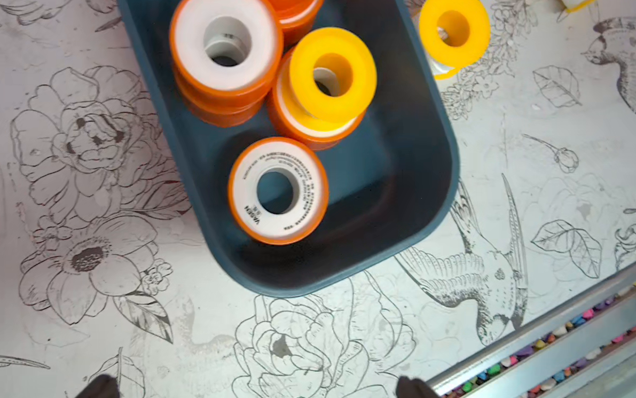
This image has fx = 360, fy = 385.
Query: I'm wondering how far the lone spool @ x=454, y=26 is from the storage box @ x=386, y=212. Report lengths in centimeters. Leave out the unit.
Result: 14.8
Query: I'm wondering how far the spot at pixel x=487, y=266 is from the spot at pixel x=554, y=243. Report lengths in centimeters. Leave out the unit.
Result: 6.2
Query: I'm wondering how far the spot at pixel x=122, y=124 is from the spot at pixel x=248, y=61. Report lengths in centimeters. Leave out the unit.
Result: 10.8
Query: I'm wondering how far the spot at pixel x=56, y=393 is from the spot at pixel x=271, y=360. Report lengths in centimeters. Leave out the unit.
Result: 15.1
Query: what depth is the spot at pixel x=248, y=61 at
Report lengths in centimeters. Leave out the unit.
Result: 22.2
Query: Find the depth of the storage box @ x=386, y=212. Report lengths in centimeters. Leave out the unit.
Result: 28.0
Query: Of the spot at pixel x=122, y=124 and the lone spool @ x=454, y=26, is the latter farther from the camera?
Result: Yes.
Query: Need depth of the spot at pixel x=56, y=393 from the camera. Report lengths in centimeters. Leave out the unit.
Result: 22.6
